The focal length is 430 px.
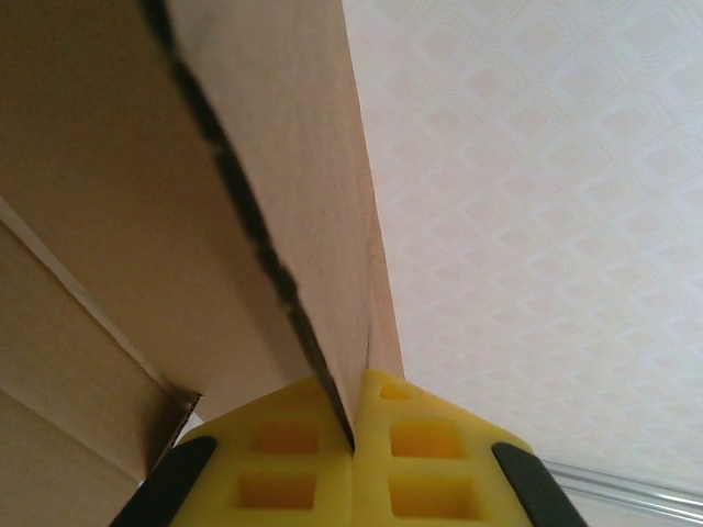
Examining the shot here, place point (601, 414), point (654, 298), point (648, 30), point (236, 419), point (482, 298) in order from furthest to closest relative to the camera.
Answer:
point (601, 414), point (482, 298), point (654, 298), point (648, 30), point (236, 419)

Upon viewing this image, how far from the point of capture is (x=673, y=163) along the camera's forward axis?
0.338 m

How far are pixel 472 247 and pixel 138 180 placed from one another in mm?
375

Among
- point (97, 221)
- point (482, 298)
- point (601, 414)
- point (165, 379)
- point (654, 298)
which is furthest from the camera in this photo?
point (601, 414)

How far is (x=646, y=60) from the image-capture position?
0.982 feet

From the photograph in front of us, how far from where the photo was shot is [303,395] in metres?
0.079

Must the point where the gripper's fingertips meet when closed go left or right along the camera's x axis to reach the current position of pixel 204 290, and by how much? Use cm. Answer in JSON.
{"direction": "left", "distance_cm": 6.5}

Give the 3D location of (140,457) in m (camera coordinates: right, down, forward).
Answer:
(-0.116, 0.108, 0.235)

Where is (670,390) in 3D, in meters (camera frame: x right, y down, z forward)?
(0.388, 0.156, 0.514)

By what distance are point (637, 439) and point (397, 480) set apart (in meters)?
0.717

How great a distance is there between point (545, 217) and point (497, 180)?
0.199ft

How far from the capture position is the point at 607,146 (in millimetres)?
346

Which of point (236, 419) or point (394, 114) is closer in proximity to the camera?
point (236, 419)

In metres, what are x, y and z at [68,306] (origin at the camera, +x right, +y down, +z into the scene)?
(-0.128, 0.021, 0.194)

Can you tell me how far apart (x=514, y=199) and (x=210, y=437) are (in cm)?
39.6

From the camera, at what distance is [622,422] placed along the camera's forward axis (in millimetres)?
589

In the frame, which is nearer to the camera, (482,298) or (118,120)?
(118,120)

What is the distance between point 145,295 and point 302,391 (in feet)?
0.474

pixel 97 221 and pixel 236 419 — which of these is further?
pixel 97 221

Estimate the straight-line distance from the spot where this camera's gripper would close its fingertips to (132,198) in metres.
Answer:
0.118

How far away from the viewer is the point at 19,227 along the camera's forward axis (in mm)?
174

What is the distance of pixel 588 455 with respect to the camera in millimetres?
679

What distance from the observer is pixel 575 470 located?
28.07 inches

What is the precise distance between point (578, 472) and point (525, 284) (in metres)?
0.442

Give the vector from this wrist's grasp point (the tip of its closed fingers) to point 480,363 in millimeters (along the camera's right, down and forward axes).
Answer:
(183, 115, 510)

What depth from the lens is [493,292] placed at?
50.2 centimetres

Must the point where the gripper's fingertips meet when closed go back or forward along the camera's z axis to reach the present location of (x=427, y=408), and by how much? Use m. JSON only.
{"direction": "back", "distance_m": 0.021}
